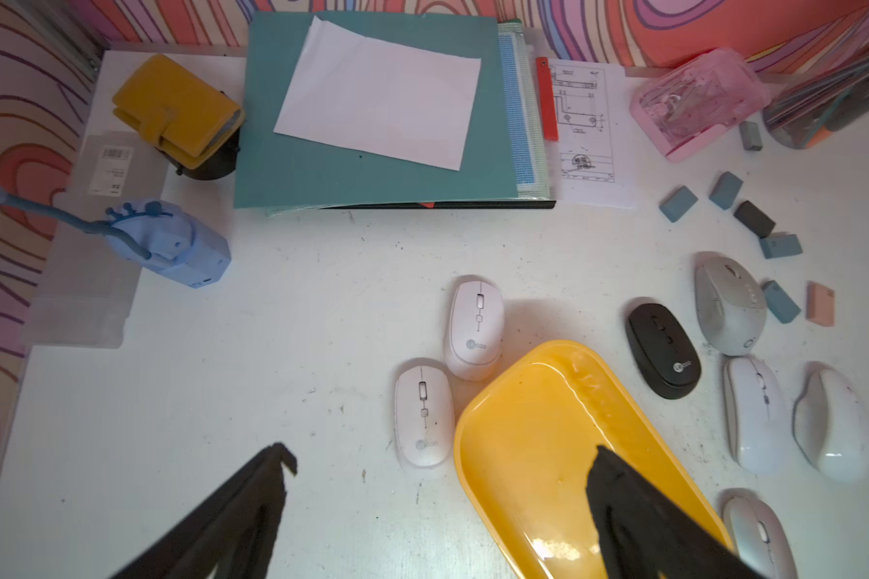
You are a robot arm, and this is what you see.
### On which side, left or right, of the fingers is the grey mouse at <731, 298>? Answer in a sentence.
The side of the gripper that the grey mouse at <731, 298> is on is the right.

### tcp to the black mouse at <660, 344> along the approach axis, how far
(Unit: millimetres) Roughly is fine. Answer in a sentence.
The approach depth from the fingertips to the black mouse at <660, 344> is about 225mm.

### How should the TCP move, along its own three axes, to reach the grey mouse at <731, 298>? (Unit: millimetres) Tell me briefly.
Go 336mm to the right, 90mm down and 257mm forward.

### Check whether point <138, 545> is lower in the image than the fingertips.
Yes.

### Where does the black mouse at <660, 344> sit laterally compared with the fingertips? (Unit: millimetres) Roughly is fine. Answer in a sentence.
The left/right displacement of the black mouse at <660, 344> relative to the tool tip is 247mm to the right.

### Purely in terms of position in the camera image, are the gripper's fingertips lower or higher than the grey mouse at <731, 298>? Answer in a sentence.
The gripper's fingertips are lower in the camera image.

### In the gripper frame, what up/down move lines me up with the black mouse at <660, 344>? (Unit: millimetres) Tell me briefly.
Go 126mm down.

